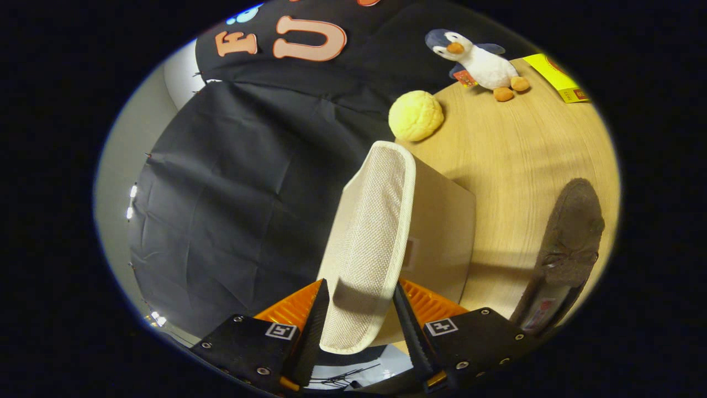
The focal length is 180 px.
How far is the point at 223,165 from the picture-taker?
0.689 meters

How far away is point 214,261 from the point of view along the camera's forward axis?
61.3cm

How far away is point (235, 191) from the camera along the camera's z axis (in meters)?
0.701

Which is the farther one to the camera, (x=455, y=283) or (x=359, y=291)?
(x=455, y=283)

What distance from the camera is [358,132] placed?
0.855 m

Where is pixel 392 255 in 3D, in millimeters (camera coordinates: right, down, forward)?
(25, 42, 128)

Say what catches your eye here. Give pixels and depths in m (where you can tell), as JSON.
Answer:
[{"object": "box", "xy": [437, 232]}, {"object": "yellow card", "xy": [557, 78]}, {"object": "yellow ball", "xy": [415, 115], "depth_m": 0.381}, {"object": "toy penguin", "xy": [481, 60]}, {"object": "worktop", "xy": [520, 149]}]

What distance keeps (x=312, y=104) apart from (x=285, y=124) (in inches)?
7.21

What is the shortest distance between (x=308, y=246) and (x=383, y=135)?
744 mm

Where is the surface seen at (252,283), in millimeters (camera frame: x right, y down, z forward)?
(-495, 412, 663)

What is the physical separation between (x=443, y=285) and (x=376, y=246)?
126 millimetres

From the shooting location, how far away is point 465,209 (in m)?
0.227

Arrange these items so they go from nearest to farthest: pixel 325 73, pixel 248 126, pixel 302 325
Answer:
pixel 302 325, pixel 325 73, pixel 248 126

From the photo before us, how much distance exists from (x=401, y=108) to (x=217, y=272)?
1.040m

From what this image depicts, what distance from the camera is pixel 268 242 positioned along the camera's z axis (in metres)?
0.728

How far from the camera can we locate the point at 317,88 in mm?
727

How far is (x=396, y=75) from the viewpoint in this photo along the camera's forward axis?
54.2 centimetres

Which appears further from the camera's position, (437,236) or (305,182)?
(305,182)
